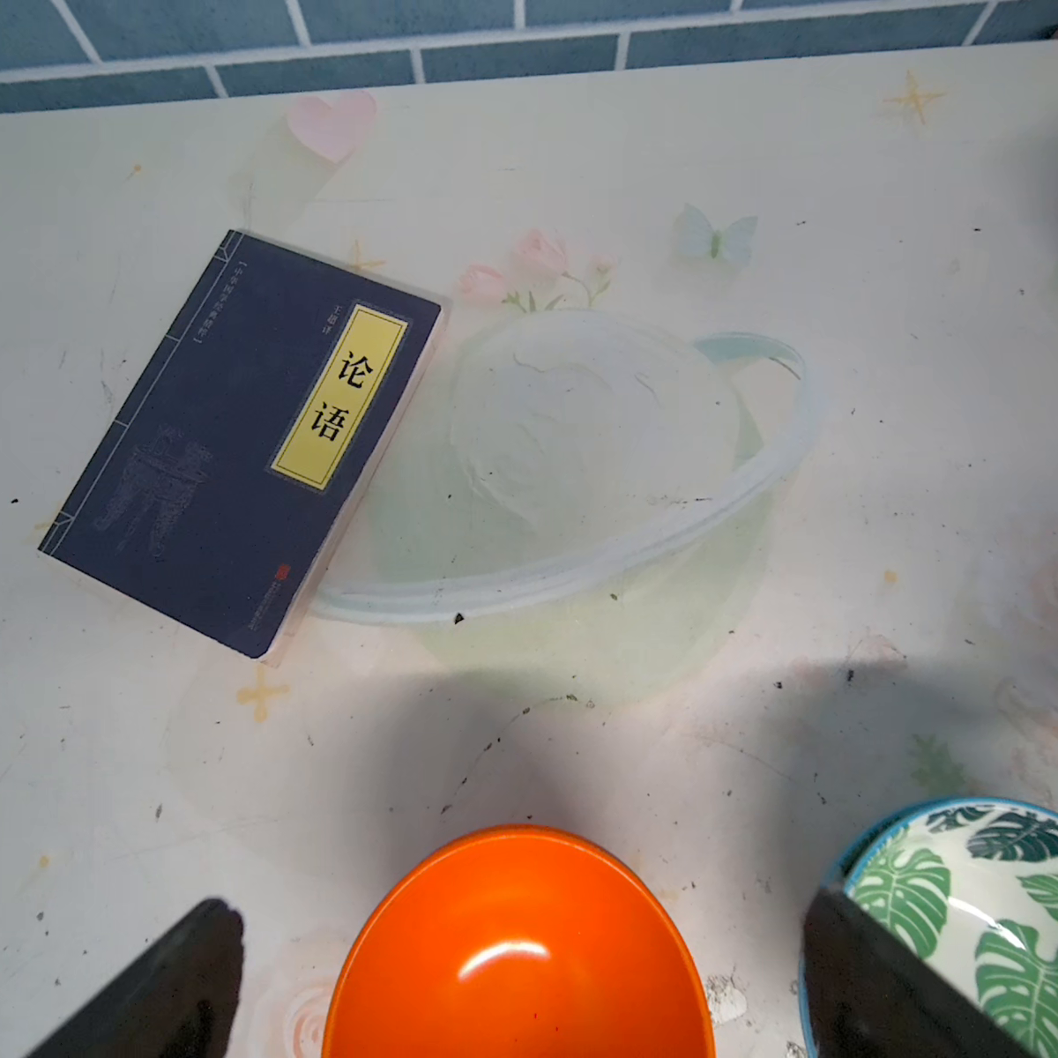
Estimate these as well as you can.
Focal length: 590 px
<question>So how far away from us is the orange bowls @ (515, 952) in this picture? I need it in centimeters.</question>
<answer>Its depth is about 22.8 cm.</answer>
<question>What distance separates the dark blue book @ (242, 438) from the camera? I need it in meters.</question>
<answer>Approximately 0.287 m.</answer>
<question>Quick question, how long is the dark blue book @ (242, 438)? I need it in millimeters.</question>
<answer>Approximately 181 mm.</answer>
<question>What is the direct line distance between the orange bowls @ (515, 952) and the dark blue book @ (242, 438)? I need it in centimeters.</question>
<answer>It comes to 24.4 cm.</answer>
